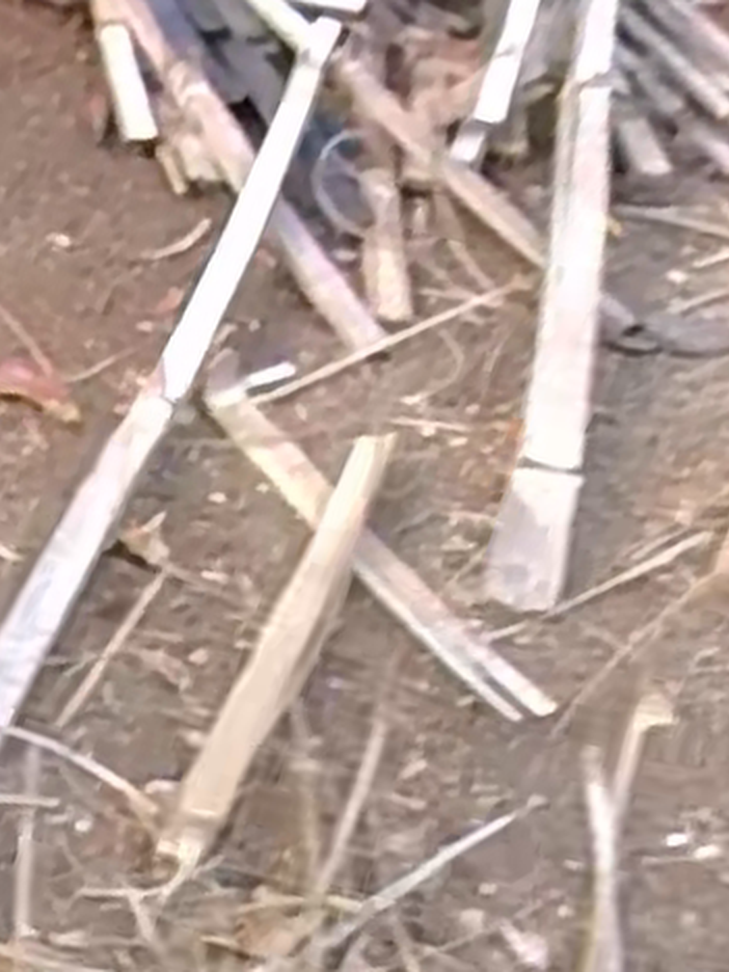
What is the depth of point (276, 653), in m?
0.768
